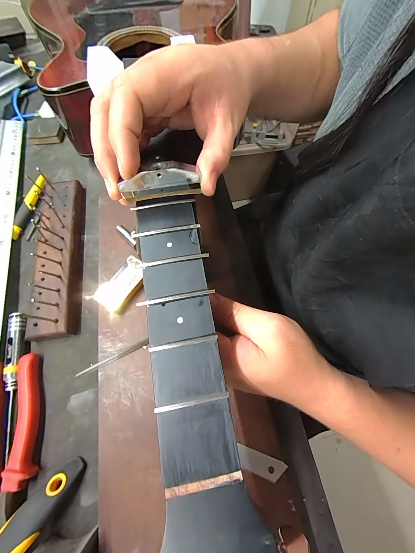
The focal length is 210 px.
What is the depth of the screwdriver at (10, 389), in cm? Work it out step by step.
Edge pixels: (19, 312), (4, 466)
Real size parallel to the image plane ≈ 17.5 cm
Size in pixels = sqrt((19 - 4)^2 + (466 - 312)^2) = 155 px
Depth = focal length * real size / size in pixels = 210 * 17.5 / 155 = 23.7 cm
